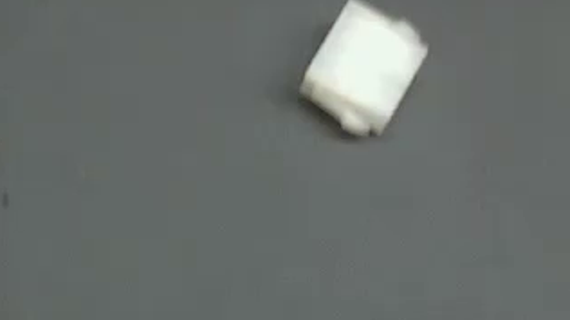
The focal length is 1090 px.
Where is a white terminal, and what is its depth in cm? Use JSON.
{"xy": [363, 67], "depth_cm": 27.6}
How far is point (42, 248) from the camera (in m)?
0.265
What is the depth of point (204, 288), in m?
0.267
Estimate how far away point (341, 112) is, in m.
0.277
